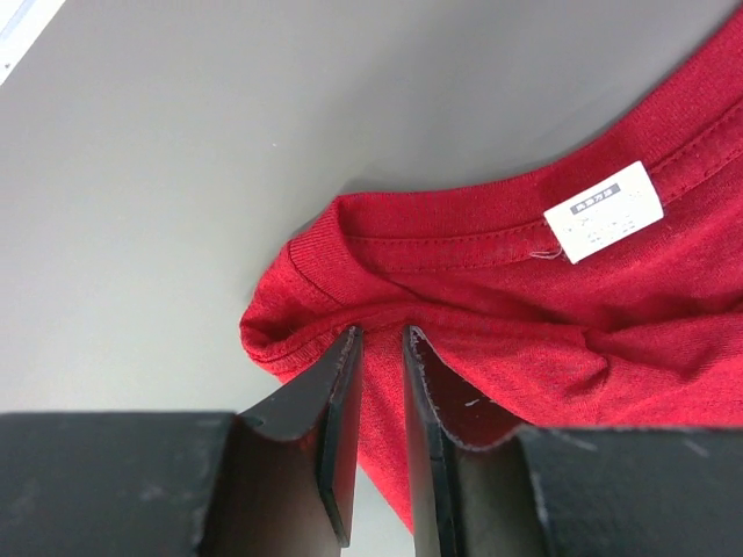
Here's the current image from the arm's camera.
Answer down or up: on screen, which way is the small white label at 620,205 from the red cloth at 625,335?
up
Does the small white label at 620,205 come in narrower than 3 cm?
yep
